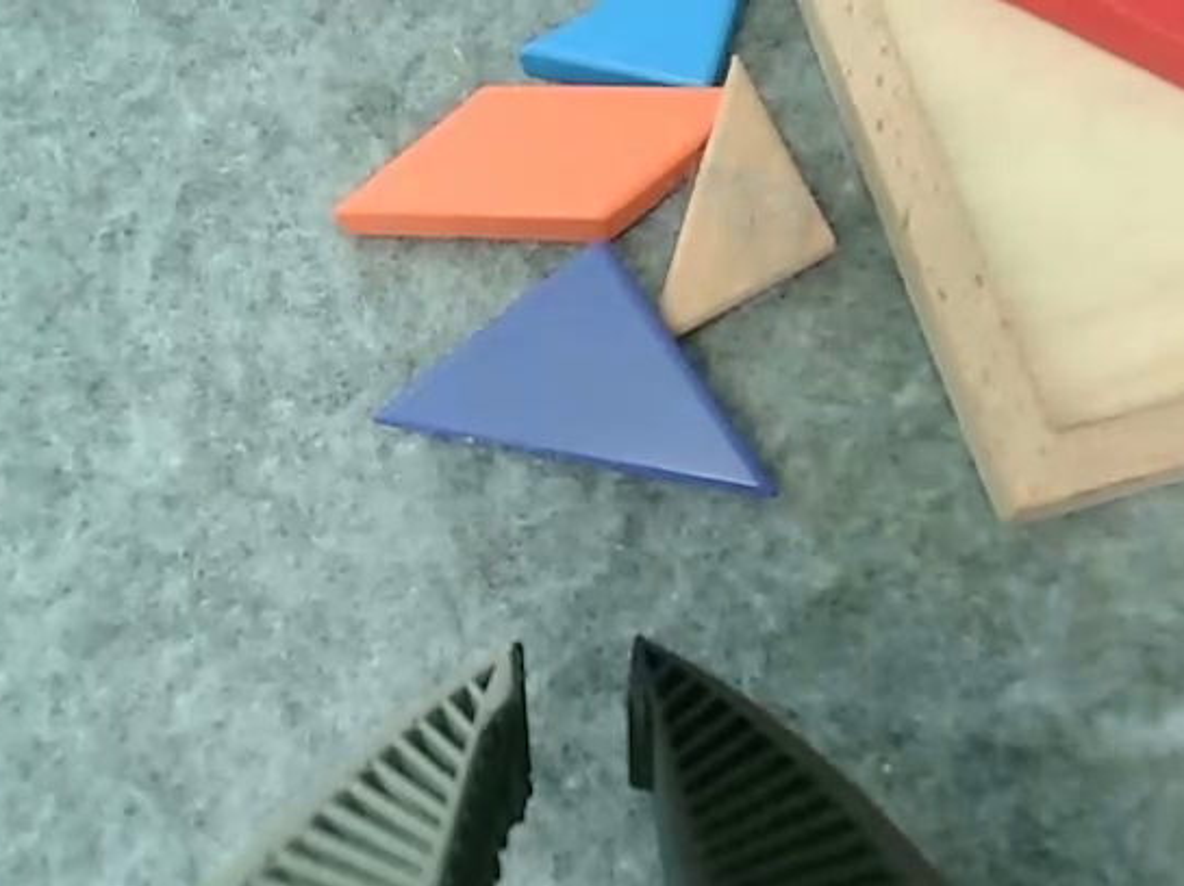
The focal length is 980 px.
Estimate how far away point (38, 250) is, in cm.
19.2
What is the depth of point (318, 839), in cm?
9.2
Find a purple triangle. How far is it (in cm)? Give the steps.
Pixel: (587, 381)
Edge pixels: (575, 459), (612, 252)
Apparent size = √((612 - 575)² + (459 - 252)²) = 210 px
True size ≈ 3.3 cm
Depth = focal length · true size / apparent size = 980 · 3.3 / 210 = 15.4 cm
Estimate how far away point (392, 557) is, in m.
0.164
